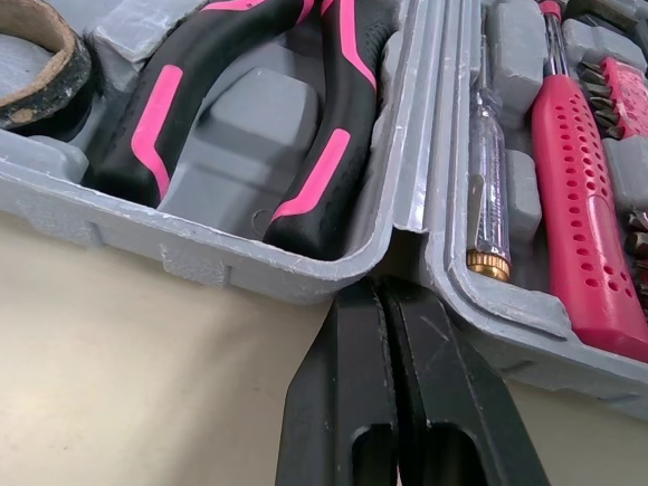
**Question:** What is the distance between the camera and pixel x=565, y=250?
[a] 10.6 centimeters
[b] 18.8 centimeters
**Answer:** [a]

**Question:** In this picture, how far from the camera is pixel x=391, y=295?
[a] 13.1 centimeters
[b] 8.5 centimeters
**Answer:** [b]

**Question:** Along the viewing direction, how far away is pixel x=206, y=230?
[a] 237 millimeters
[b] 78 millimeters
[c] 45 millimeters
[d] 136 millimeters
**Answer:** [b]

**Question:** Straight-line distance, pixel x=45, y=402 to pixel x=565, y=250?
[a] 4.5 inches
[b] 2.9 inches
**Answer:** [a]

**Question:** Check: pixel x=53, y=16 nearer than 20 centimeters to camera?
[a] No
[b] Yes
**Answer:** [b]

